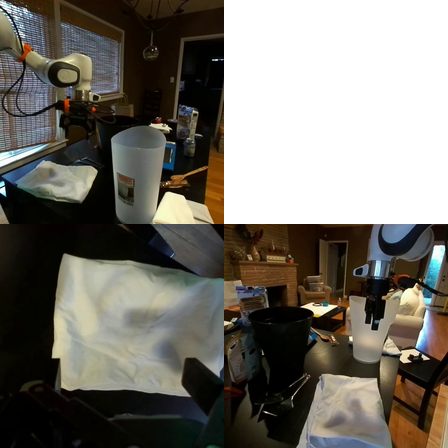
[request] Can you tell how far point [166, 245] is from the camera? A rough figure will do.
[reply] Maybe 1.05m.
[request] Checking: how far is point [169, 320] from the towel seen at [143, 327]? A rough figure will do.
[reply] Around 0.05m, point to point.
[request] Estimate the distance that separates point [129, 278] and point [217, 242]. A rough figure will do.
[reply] Estimated: 1.02m.
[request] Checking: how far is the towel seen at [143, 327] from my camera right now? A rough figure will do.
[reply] It's roughly 0.45m from the lens.
